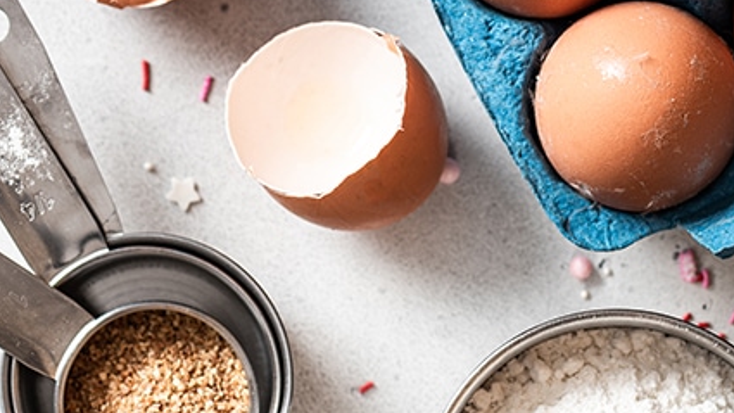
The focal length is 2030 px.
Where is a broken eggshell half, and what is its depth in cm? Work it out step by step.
Position in the image: (339, 125)
Edge pixels: (237, 69), (439, 182)
Size in the image = √((439 − 237)² + (182 − 69)²) = 231 px
Actual size ≈ 4.9 cm
Distance from the camera = focal length × actual size ÷ size in the image = 2030 × 4.9 ÷ 231 = 43.1 cm
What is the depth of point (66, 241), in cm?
43.4
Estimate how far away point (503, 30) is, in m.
0.41
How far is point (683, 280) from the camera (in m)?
0.46
